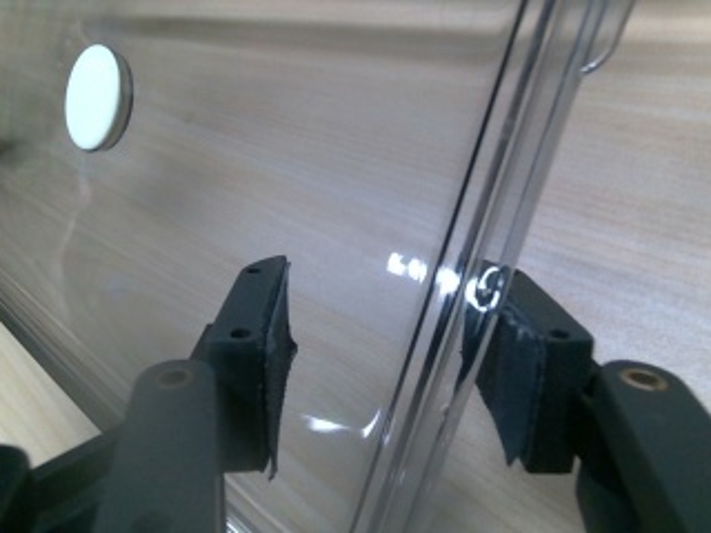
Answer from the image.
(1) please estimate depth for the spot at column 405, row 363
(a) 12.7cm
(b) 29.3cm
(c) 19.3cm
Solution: a
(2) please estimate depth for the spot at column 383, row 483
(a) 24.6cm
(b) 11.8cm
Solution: b
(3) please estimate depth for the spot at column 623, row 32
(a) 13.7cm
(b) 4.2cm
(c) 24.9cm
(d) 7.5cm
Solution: a
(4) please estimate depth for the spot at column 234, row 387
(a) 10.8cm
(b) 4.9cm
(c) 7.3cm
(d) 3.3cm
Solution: c
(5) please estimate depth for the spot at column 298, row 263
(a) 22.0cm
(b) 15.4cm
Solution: b
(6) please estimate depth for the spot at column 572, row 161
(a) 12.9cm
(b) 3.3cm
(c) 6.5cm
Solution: a
